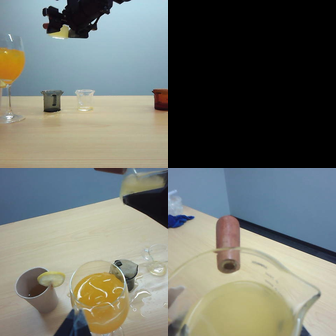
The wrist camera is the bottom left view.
**Question:** As seen in the photo, which lies farther from the camera: the spot at pixel (x=131, y=199) or the lemon slice at (x=50, y=278)?
**Answer:** the lemon slice at (x=50, y=278)

**Question:** As seen in the photo, which lies farther from the camera: the spot at pixel (x=1, y=322) or the spot at pixel (x=11, y=286)?
**Answer:** the spot at pixel (x=11, y=286)

**Question:** As seen in the photo, which lies farther from the camera: the spot at pixel (x=93, y=248) or the spot at pixel (x=103, y=224)?
**Answer:** the spot at pixel (x=103, y=224)

**Question:** Looking at this photo, what's the depth of the spot at pixel (x=94, y=237)? (in meters)
**Answer:** roughly 0.545m

